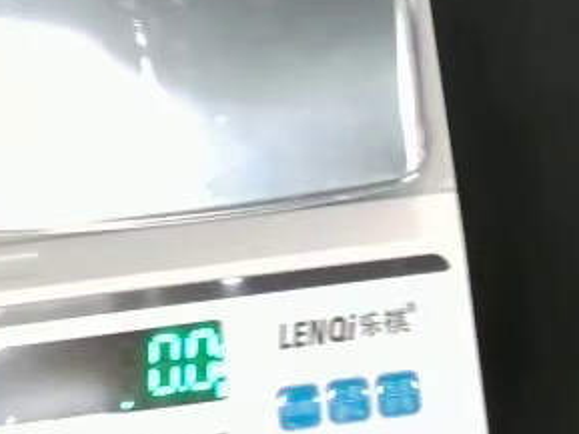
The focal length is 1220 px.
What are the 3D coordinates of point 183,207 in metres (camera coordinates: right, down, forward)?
(-0.035, -0.004, 0.410)

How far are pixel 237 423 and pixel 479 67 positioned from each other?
188 mm

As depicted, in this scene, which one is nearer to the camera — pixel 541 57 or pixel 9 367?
pixel 9 367

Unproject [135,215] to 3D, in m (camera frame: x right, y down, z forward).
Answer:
(-0.050, -0.001, 0.411)

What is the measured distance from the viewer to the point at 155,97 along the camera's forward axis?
430 mm

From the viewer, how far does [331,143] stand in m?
0.412

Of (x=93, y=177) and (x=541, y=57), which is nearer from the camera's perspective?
(x=93, y=177)

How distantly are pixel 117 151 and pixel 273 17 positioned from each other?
75 mm

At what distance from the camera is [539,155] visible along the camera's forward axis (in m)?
0.478

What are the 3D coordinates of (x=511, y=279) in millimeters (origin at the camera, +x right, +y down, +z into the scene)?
(82, 24, 452)

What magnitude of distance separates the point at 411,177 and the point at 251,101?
6.4 cm

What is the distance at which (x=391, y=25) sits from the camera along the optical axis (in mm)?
434

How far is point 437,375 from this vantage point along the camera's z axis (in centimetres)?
39.9

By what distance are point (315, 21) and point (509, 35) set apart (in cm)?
11.1

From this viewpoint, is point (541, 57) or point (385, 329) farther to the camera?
point (541, 57)

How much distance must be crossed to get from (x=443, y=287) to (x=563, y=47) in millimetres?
156

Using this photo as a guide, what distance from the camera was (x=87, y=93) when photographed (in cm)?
43.4

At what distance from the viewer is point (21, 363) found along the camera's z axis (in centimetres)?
41.1

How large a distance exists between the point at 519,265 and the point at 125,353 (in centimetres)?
14.8

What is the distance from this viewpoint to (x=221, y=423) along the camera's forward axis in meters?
0.404

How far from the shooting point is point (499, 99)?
1.623ft
